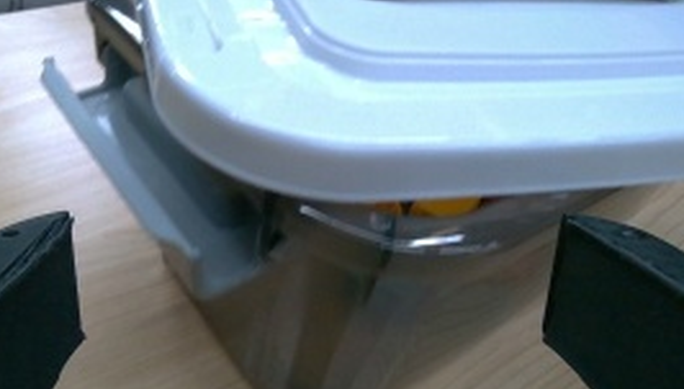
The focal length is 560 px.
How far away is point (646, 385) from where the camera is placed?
71 mm

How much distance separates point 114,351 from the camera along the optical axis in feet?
0.701

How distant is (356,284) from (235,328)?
0.085m

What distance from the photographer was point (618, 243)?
78mm

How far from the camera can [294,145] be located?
0.109 meters

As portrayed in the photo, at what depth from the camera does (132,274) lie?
24.3cm

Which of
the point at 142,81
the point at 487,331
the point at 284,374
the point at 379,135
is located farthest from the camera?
the point at 487,331

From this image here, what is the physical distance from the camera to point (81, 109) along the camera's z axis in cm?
14.1

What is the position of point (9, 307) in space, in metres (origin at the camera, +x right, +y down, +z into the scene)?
(-0.040, 0.014, 0.062)

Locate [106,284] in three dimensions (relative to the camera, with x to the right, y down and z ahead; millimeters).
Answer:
(-105, 40, 236)

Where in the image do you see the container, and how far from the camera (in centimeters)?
(322,313), 14.2 centimeters

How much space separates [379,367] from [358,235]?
0.243 feet

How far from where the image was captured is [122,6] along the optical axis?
0.156 meters

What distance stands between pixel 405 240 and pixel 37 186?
0.232 meters

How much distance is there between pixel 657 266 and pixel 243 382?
0.176 metres

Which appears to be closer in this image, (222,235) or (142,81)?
(222,235)

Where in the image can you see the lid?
(438, 65)

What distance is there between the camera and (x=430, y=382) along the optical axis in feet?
0.781

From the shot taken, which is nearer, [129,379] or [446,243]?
[446,243]
